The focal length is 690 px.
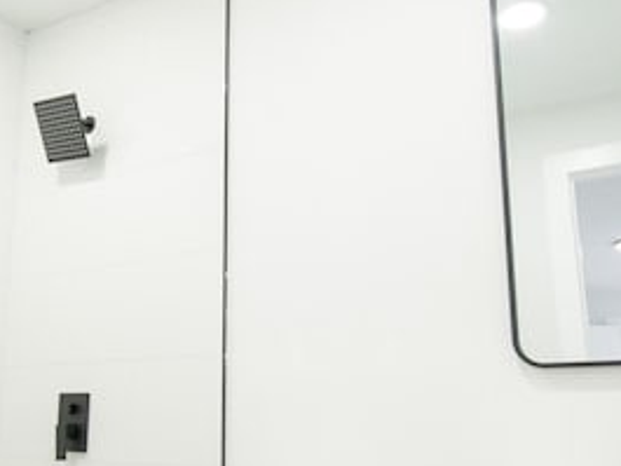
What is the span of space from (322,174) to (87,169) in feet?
2.47

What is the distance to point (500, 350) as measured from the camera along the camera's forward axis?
1390mm

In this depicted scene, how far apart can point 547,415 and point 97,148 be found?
1390mm

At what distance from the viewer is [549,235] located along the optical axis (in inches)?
55.9

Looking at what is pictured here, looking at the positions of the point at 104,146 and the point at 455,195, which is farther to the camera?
the point at 104,146

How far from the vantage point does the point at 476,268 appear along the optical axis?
1.45 m

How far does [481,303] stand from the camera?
143 centimetres

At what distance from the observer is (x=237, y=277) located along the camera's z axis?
1.71 meters

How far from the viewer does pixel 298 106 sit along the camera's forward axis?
69.0 inches

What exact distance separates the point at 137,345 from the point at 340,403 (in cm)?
59

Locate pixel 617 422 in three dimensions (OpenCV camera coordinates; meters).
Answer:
(0.54, 0.34, 1.27)

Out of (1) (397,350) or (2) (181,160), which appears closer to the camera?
(1) (397,350)

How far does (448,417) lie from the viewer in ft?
4.59

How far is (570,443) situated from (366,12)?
3.49 feet

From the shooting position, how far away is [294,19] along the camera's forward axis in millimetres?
1826

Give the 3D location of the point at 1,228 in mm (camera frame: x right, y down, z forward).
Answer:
(-948, -14, 2034)

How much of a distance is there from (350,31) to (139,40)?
0.66 meters

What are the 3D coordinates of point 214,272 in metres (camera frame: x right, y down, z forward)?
(-0.25, 0.10, 1.73)

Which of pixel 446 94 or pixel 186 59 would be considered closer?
pixel 446 94

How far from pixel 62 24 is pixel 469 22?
4.27 ft

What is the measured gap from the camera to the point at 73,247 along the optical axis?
6.42 feet
